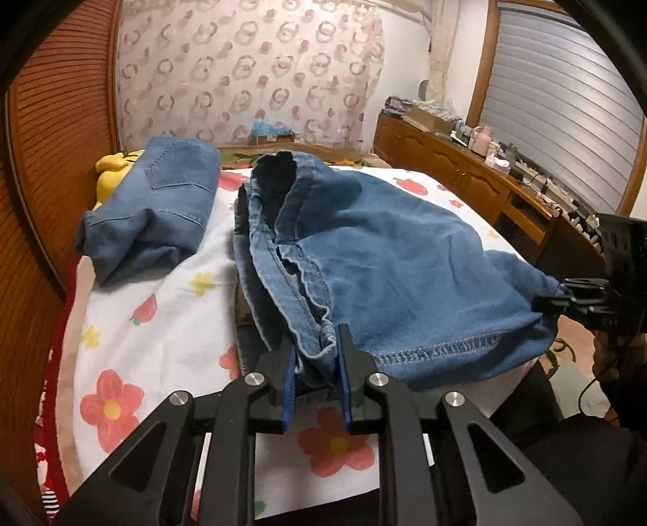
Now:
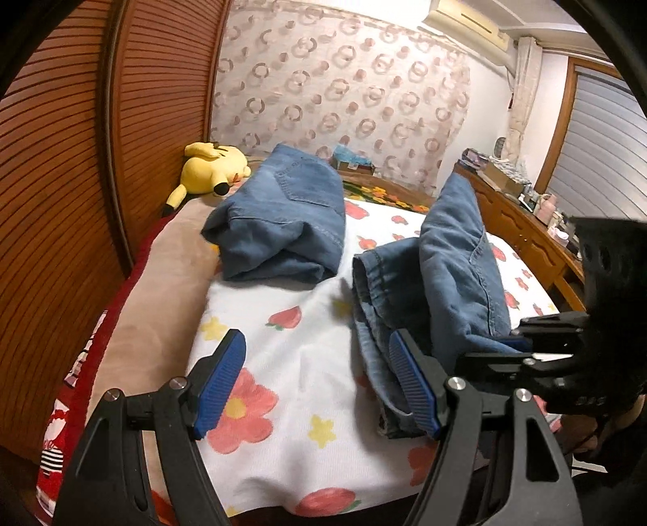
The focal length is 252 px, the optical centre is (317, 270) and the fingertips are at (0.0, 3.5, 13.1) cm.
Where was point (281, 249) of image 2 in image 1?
[133, 243]
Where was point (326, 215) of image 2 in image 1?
[183, 194]
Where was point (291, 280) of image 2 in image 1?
[154, 270]
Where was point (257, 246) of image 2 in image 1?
[111, 246]
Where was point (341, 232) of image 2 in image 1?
[202, 206]
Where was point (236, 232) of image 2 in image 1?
[92, 240]
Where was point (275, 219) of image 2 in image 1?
[123, 215]
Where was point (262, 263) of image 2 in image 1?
[120, 261]
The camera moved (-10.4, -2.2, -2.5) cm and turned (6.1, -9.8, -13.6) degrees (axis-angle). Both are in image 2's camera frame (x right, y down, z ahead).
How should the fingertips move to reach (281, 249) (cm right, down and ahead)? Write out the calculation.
In image 1: (133, 243)
Lens distortion: too large to triangulate
Estimated depth ≈ 26.5 cm
Right of the camera = (x − centre x) × depth / focal length = (281 − 317) × 26.5 / 252 = -3.8 cm
Down from the camera = (y − centre y) × depth / focal length = (249 − 270) × 26.5 / 252 = -2.2 cm
Offset = (right, down, depth) − fingertips = (-3.8, -2.2, 26.5) − (0.0, 3.5, 13.1) = (-3.8, -5.7, 13.4) cm
Would closing now pinch that exact spot? no
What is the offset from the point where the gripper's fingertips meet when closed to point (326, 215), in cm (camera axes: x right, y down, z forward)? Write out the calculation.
In image 1: (183, 194)
Lens distortion: too large to triangulate
Estimated depth ≈ 33.6 cm
Right of the camera ≈ 1.1 cm
Down from the camera ≈ -7.5 cm
Offset = (right, down, depth) − fingertips = (1.1, -7.5, 33.6) − (0.0, 3.5, 13.1) = (1.1, -11.0, 20.5) cm
Would closing now pinch that exact spot? no
